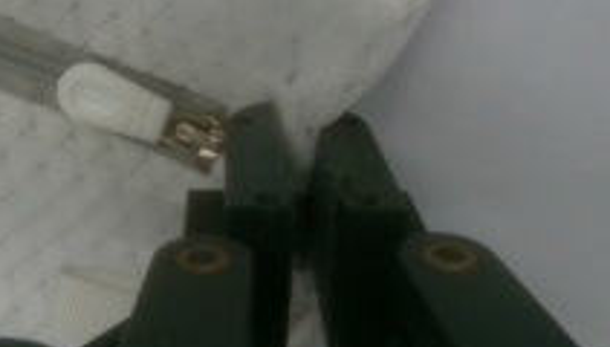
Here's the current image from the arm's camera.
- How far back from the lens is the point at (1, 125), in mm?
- The depth is 117mm.
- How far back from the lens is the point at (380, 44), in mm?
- The depth is 111mm.
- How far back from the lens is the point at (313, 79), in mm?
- The depth is 97mm.
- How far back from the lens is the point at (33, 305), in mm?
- The depth is 115mm.
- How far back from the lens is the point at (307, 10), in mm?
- The depth is 99mm.
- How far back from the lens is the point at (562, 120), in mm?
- The depth is 118mm.
